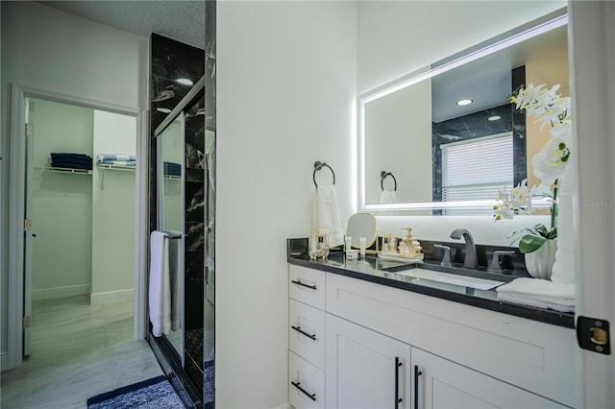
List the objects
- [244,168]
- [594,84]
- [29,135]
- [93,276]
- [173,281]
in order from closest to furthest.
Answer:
[594,84], [244,168], [173,281], [29,135], [93,276]

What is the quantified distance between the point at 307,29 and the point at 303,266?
143cm

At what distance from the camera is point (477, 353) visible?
2.93ft

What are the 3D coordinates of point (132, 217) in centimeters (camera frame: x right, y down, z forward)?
(-240, 18, 397)

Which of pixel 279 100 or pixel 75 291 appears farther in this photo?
pixel 75 291

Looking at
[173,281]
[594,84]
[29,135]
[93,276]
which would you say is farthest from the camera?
[93,276]

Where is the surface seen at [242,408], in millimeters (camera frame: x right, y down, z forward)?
(-326, 1027, 1462)

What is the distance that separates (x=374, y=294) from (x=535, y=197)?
0.83 metres

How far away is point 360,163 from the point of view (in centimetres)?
202

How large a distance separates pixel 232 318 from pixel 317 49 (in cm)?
165

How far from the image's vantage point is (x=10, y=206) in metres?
2.12

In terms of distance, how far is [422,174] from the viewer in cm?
171

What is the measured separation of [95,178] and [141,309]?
2.32m

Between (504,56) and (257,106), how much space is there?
4.07ft

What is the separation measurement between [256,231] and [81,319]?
9.33ft

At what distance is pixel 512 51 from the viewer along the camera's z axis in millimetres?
1366

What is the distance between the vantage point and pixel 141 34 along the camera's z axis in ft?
7.95

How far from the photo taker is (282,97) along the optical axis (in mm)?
1659

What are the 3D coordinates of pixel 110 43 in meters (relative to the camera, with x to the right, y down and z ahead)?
(-1.69, -1.38, 2.48)

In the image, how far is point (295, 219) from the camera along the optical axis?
5.54ft

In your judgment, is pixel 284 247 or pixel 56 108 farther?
pixel 56 108

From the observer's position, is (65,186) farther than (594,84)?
Yes

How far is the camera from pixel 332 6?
192cm
